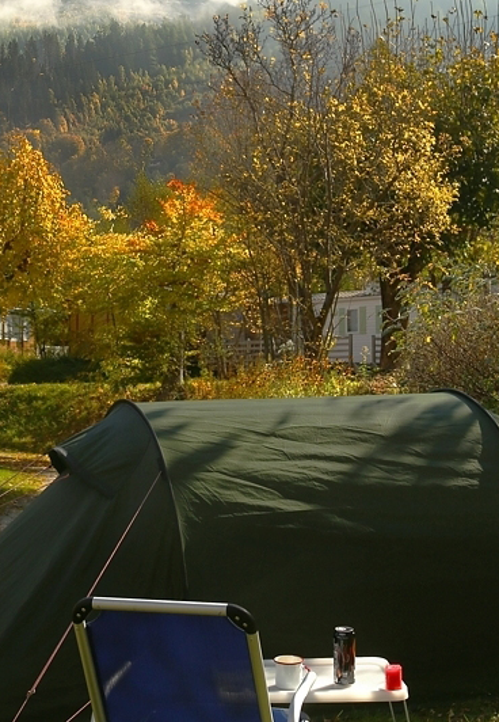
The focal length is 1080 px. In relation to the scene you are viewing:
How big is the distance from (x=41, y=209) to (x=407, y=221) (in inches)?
458

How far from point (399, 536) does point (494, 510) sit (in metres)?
0.55

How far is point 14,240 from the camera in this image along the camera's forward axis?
26.2 metres

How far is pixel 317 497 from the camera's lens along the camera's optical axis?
5.58 m

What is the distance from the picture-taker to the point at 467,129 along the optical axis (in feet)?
63.7

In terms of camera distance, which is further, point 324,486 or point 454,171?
point 454,171

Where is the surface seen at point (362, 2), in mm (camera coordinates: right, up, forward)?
(7254, 22821, 67658)

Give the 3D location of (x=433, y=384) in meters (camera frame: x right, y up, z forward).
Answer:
(1.83, -0.23, 11.02)

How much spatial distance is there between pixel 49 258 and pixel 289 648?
2178 cm

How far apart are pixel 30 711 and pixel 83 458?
1.23m

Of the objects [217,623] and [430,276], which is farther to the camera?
[430,276]

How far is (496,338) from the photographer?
10.3 metres

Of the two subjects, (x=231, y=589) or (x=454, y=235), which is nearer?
(x=231, y=589)

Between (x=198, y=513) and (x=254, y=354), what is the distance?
14.4 m

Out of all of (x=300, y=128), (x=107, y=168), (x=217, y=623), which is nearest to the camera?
(x=217, y=623)

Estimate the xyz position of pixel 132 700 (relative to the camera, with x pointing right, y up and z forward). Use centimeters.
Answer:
(-43, -124, 407)

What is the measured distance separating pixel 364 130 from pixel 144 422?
12.8 metres

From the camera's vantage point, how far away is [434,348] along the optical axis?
1115 centimetres

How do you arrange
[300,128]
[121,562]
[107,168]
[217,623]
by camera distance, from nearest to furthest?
[217,623] → [121,562] → [300,128] → [107,168]

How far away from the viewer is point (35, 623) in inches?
207

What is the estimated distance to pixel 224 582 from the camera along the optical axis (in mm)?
5384

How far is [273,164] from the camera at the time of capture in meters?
17.3

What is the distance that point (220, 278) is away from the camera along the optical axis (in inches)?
720
